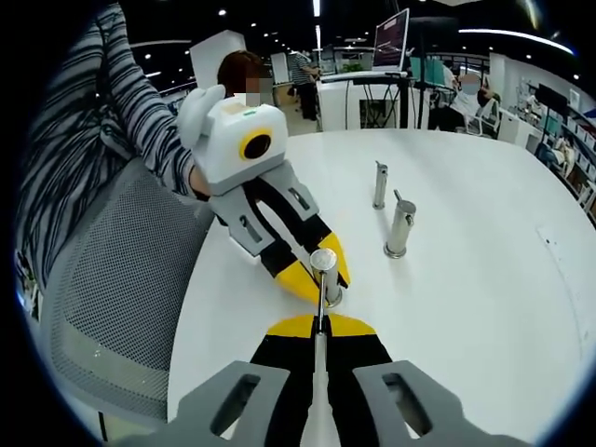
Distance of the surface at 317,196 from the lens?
11.8 in
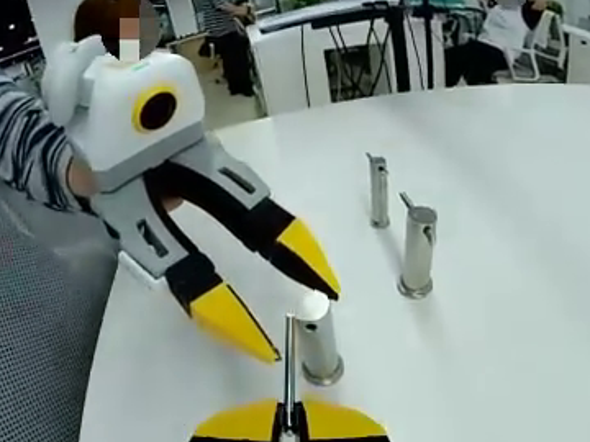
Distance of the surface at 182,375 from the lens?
8.2 in
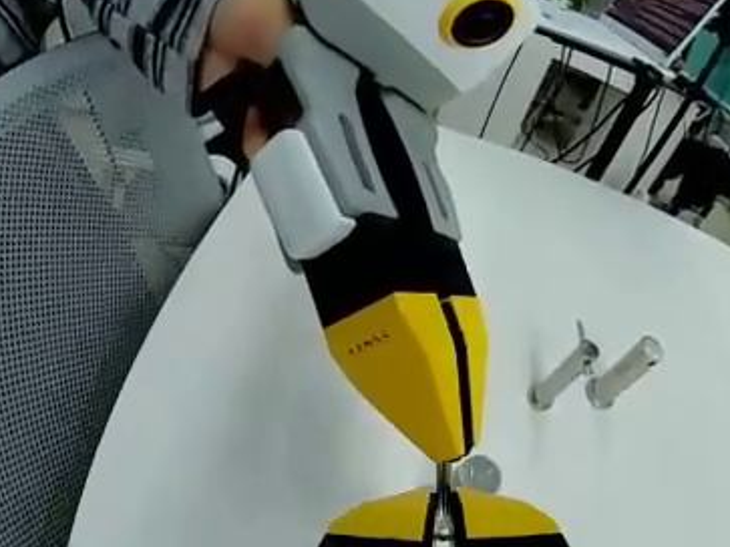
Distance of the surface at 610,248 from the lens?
15.8 in
